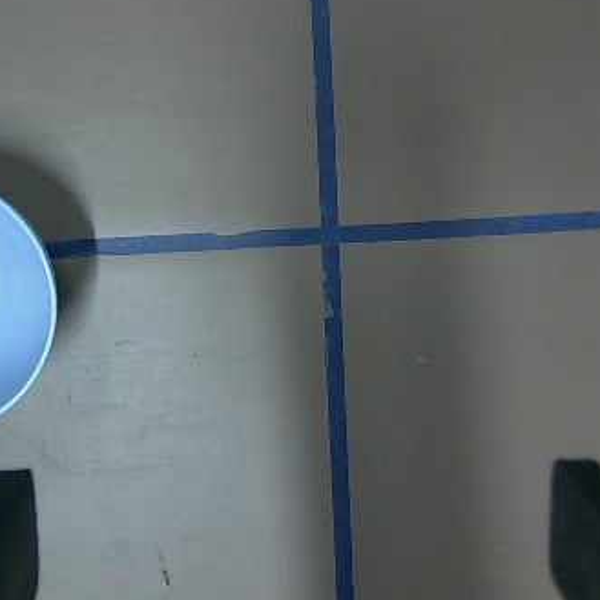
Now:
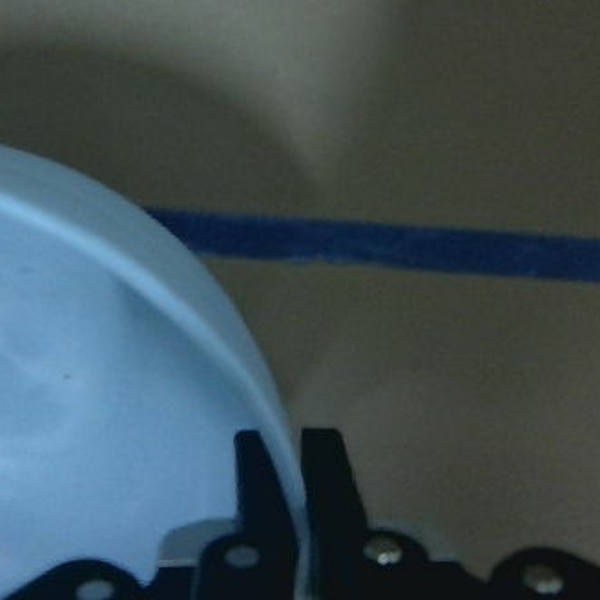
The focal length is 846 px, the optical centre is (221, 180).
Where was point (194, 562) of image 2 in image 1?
on the gripper
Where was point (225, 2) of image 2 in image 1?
[39, 145]
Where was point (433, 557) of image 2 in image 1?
on the gripper
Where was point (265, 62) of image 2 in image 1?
[58, 166]
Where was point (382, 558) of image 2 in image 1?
on the gripper
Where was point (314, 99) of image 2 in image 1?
[79, 178]
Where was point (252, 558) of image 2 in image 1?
on the gripper
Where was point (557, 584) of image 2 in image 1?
on the gripper
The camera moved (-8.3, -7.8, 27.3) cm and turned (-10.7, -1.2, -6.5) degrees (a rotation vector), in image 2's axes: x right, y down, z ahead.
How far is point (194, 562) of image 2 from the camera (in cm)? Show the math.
In image 1: it moves with the camera, so can't triangulate
Depth by eye ≈ 11.9 cm
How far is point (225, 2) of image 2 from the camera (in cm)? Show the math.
In image 1: (39, 145)
Lens distortion: small
Without the rotation = (39, 145) rotated by (10.7, 1.2, 6.5) degrees = (67, -36)
Parallax in x = 67 - 225 = -158 px
Pixels from centre = 67 - 221 = -154 px
Depth = (focal length · move right - pixels from centre · move ahead) / parallax = (846 · (-8.3) - (-154) · 27.3) / (-158) = (-7021.8 - (-4204.2)) / (-158) = -2817.6 / (-158) = 17.8 cm
